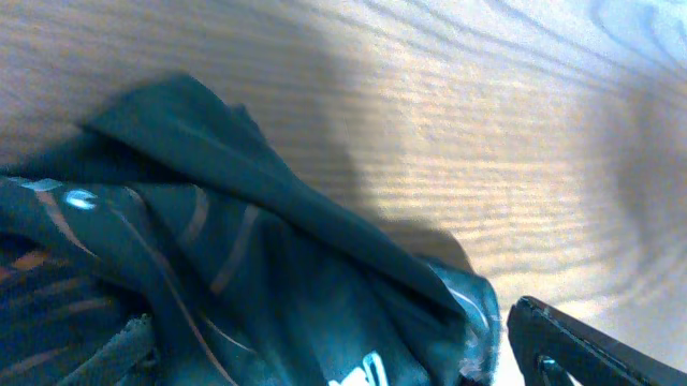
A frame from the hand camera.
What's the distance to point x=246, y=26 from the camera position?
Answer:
15.9 cm
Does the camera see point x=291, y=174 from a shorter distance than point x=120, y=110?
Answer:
no
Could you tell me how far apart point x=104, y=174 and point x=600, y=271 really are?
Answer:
35.9 cm
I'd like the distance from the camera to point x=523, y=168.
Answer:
25.0 cm
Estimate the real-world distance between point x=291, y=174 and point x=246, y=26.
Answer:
7.1 cm
